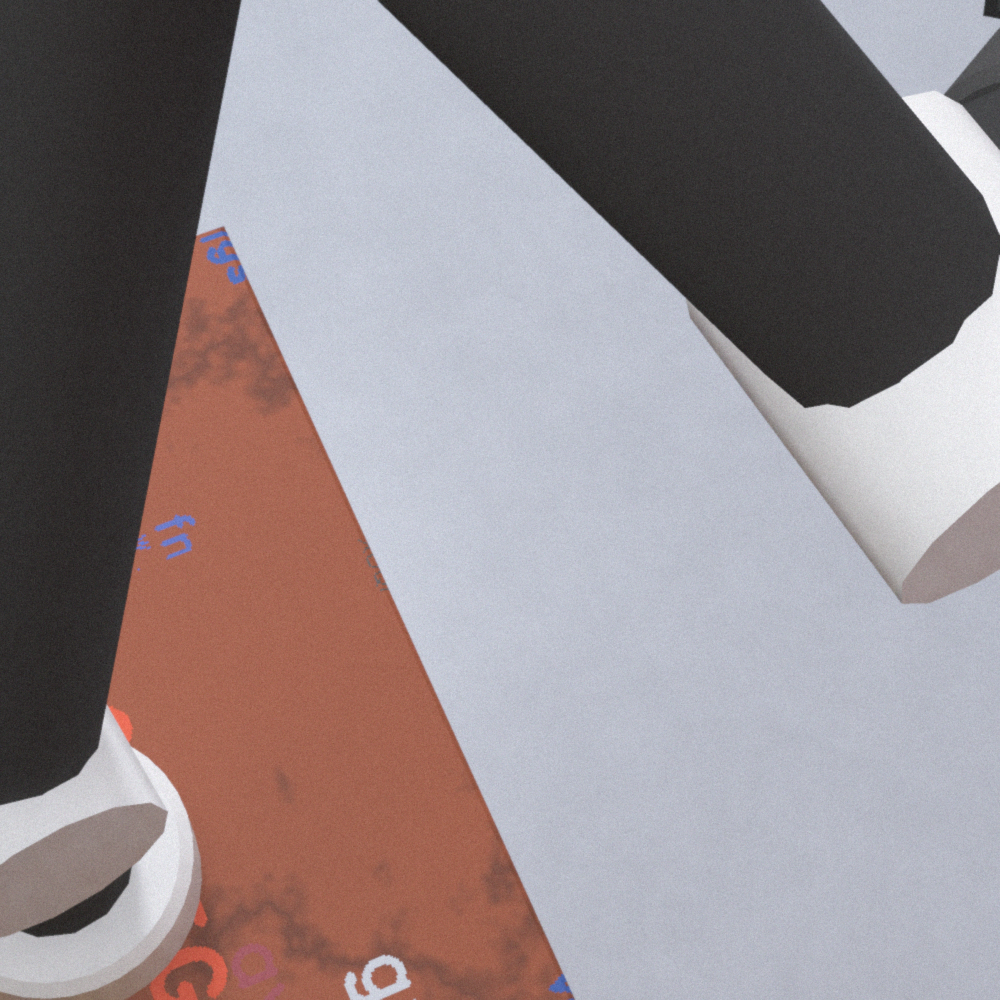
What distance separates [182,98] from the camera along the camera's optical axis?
14.19 inches

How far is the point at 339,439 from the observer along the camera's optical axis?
1766 millimetres

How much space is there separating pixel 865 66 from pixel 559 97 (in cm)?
6.2

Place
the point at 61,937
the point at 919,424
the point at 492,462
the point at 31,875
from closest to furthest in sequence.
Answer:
the point at 919,424, the point at 31,875, the point at 61,937, the point at 492,462

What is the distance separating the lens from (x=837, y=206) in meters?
0.364

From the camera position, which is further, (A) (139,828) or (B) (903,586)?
(A) (139,828)

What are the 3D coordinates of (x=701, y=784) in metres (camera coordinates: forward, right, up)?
(1.652, 0.152, -0.214)

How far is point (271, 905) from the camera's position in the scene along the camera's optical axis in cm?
73.1

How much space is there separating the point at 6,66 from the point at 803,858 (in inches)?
53.61

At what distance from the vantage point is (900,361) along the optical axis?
1.278 ft

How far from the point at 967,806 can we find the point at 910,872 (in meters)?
0.069

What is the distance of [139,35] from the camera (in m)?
0.340

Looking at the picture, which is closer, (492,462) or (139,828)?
(139,828)

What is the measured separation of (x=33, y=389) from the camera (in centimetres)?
41.7

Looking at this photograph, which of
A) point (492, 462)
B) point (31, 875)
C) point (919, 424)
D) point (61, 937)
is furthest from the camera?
point (492, 462)

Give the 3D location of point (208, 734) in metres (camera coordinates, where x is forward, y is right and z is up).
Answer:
(0.755, -0.100, -0.081)

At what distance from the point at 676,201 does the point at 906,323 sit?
0.053 meters

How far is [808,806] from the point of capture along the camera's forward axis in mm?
1647

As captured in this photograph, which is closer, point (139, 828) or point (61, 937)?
point (139, 828)

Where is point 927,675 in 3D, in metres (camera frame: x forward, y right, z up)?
(1.694, 0.330, -0.135)

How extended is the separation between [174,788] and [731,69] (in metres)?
0.430

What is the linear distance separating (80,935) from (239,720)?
0.329 feet

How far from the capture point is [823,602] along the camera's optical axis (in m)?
1.717
